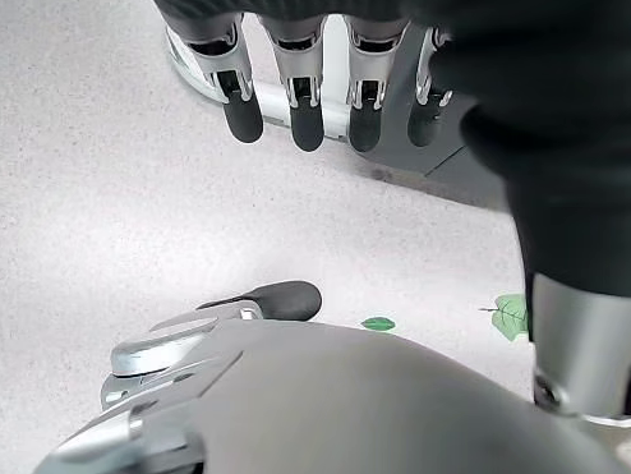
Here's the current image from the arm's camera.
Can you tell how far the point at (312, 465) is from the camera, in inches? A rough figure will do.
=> Close to 4 inches.
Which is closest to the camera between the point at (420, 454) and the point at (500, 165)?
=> Looks like the point at (500, 165).
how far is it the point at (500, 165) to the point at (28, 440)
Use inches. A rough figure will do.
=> Best guess: 28 inches.
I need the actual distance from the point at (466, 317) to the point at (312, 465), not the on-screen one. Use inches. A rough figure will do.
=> That's roughly 23 inches.
